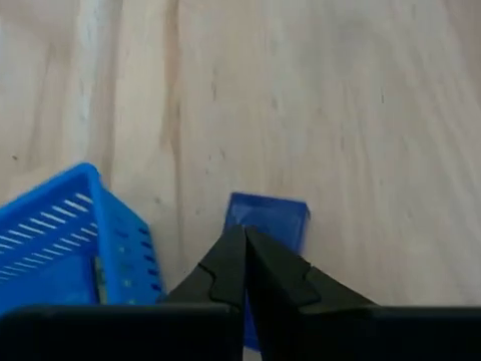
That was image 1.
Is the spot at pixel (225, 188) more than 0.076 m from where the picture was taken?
yep
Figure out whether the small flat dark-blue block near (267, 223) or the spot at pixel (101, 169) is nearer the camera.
the small flat dark-blue block near (267, 223)
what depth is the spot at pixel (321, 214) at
roughly 0.15 m
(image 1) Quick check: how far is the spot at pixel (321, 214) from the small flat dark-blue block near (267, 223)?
roughly 0.03 m
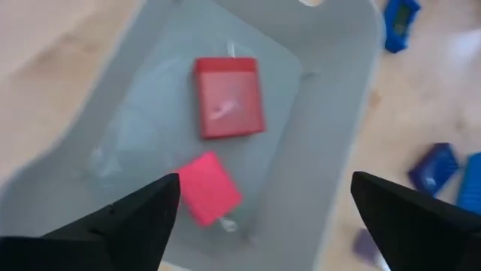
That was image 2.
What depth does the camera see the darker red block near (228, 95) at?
roughly 0.17 m
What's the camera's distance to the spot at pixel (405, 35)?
roughly 0.26 m
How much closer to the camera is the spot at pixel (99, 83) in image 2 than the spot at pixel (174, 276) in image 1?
0.04 m
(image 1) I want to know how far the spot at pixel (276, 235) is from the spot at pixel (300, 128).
roughly 0.06 m
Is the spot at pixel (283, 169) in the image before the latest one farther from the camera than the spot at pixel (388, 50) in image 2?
nope
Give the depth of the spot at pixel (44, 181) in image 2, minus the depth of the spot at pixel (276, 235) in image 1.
-0.03 m
